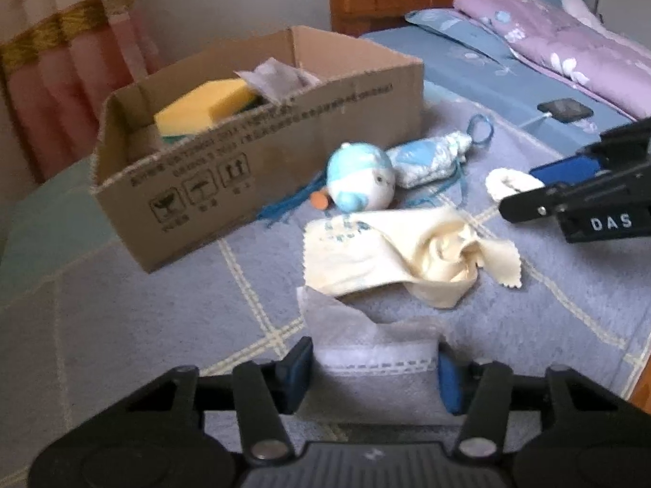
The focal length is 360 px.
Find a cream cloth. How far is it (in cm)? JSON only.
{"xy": [431, 251], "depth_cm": 19.8}
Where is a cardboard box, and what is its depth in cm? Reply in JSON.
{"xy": [167, 200], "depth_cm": 18.6}
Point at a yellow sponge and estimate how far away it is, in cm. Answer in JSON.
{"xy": [212, 101], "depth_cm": 27.0}
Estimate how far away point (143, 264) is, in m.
0.200
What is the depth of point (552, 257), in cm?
21.6
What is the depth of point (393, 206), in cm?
25.1
